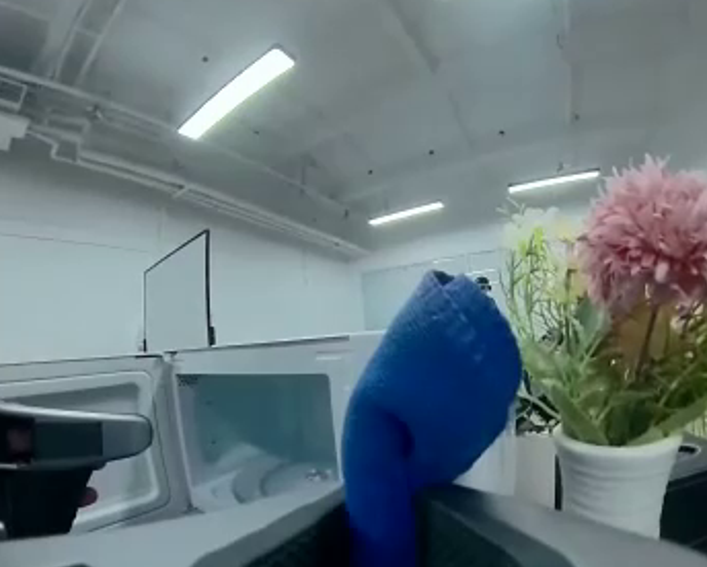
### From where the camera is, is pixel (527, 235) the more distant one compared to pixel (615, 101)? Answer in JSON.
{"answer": false}

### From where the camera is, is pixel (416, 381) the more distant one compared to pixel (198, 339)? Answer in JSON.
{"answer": false}

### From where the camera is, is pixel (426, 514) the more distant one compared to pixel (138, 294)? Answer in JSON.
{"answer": false}

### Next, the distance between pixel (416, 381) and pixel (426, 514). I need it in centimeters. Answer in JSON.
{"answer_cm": 4}

